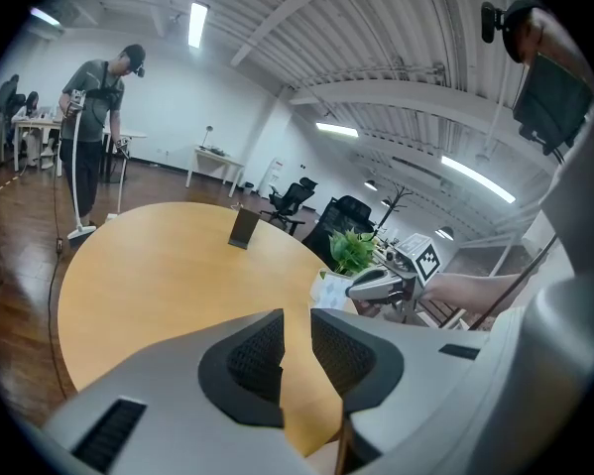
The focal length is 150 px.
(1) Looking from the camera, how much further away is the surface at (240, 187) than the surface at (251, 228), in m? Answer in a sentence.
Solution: The surface at (240, 187) is more remote from the camera than the surface at (251, 228) by 3.15 m.
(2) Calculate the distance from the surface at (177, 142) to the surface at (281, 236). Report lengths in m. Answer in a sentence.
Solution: In the real scene, the surface at (177, 142) and the surface at (281, 236) are separated by 3.55 m, point to point.
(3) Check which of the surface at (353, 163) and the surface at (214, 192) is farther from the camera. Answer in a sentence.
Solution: Of the surface at (353, 163) and the surface at (214, 192), the more remote from the camera is the surface at (353, 163).
